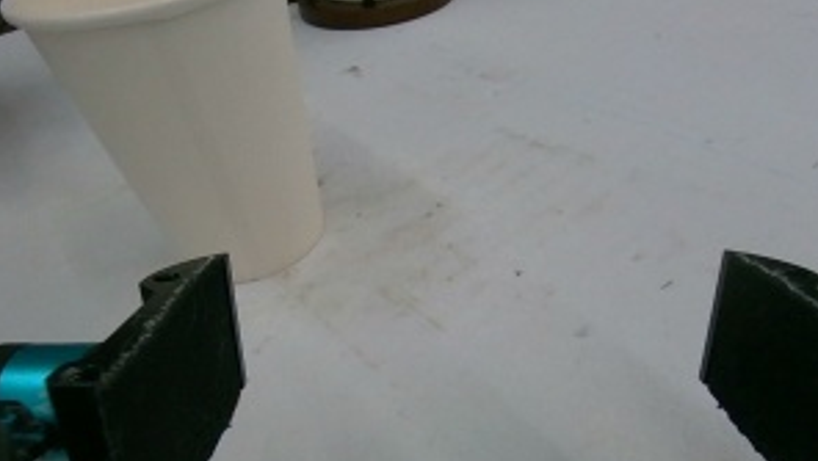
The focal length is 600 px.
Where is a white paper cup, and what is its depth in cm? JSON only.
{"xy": [169, 59], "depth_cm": 14.4}
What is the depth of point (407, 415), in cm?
15.5
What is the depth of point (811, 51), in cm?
27.3
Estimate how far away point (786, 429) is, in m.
0.09
